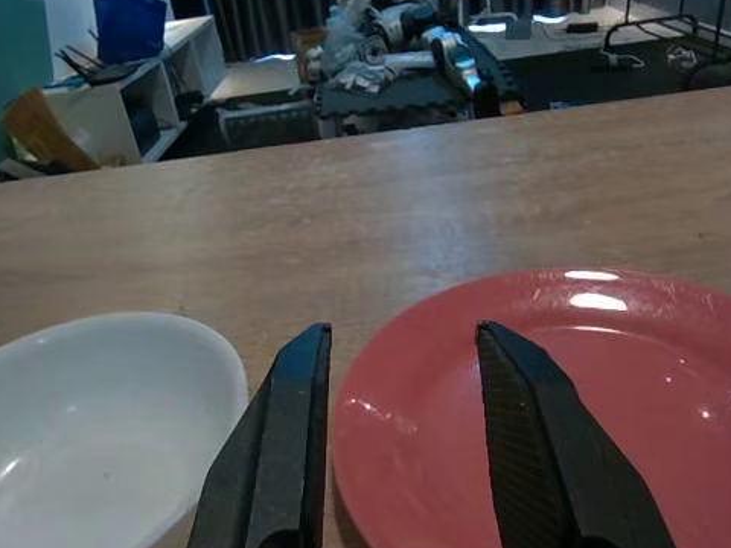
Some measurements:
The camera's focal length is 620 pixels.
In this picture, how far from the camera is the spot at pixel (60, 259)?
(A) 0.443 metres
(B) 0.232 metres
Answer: (A)
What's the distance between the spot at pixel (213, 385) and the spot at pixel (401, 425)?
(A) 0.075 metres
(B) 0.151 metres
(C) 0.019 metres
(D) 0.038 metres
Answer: (A)
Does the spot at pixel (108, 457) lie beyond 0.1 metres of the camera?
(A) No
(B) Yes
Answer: (B)
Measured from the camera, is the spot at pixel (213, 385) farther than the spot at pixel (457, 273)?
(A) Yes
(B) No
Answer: (B)
